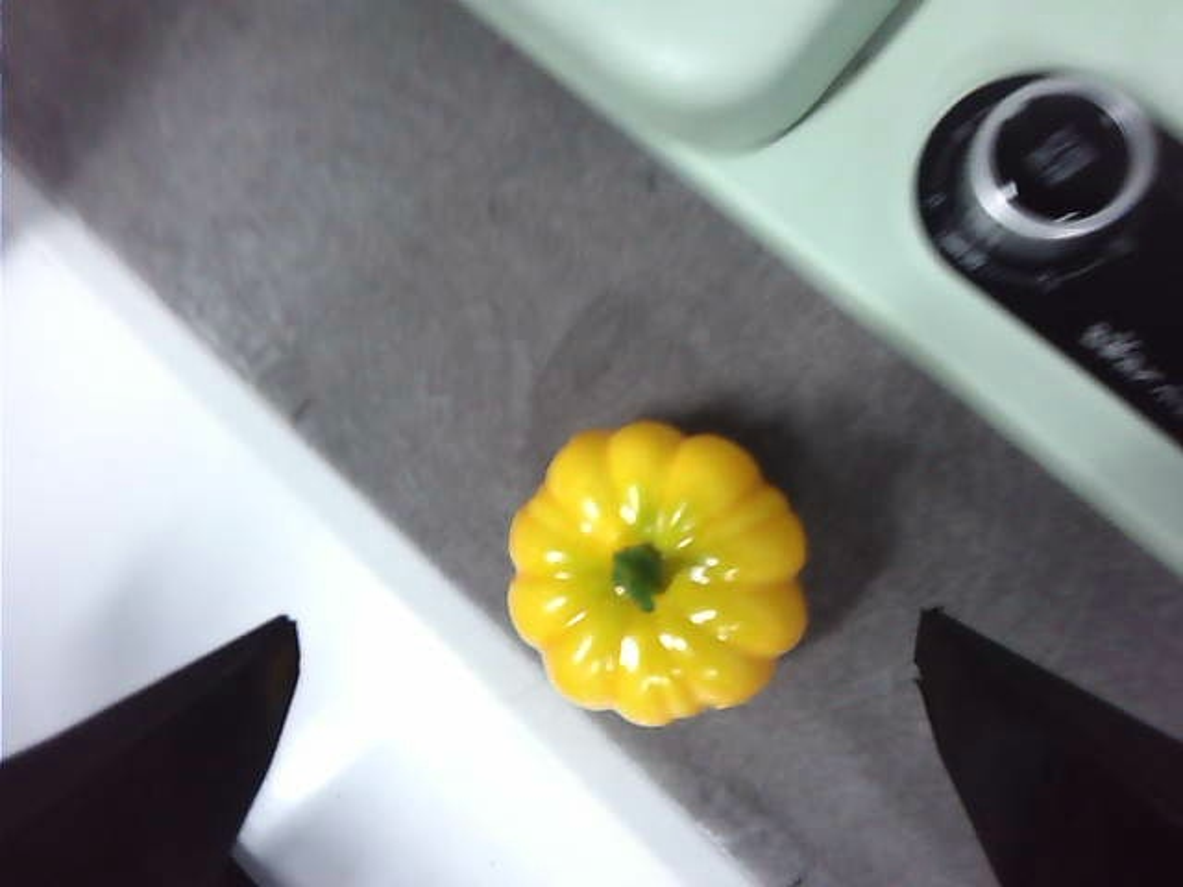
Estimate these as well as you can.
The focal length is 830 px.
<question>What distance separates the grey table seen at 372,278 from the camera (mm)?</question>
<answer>approx. 284 millimeters</answer>
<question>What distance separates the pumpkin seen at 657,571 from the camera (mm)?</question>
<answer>approx. 206 millimeters</answer>
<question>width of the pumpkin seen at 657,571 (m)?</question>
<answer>approx. 0.072 meters</answer>
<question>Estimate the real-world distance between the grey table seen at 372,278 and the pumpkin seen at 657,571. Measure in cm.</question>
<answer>approx. 14.9 centimeters</answer>
